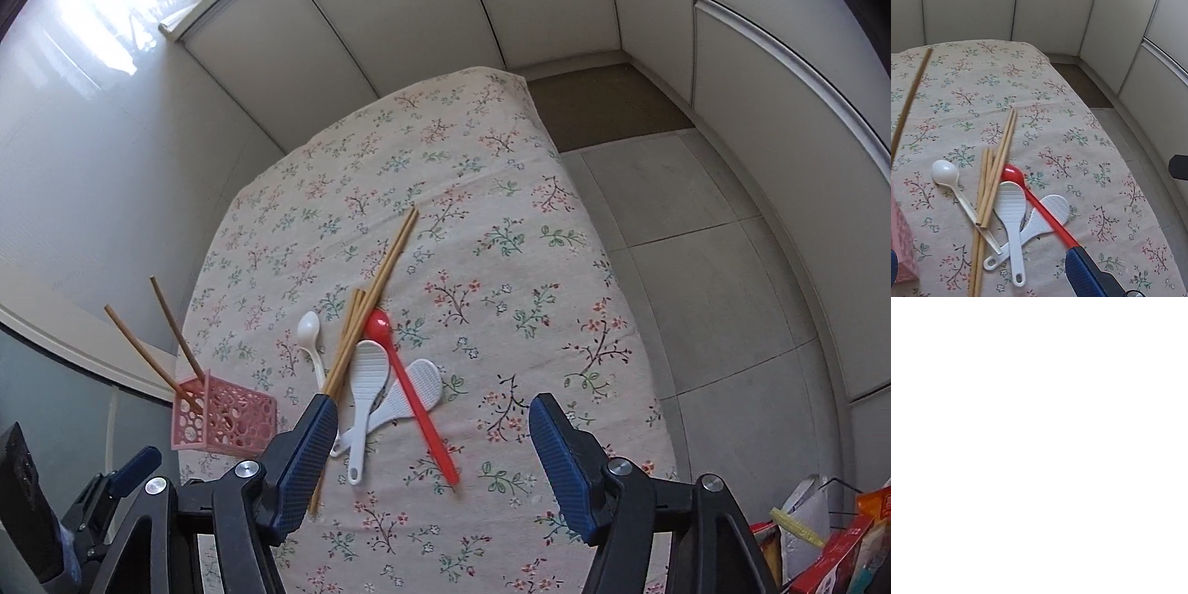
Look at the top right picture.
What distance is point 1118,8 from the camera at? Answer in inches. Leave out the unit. 34.8
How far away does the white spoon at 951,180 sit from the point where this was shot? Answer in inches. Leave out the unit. 11.1
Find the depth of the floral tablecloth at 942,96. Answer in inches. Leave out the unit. 16.2
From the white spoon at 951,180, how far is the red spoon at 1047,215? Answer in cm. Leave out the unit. 13.3
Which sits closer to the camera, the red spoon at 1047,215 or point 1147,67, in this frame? red spoon at 1047,215
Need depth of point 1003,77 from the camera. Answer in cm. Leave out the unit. 49.4
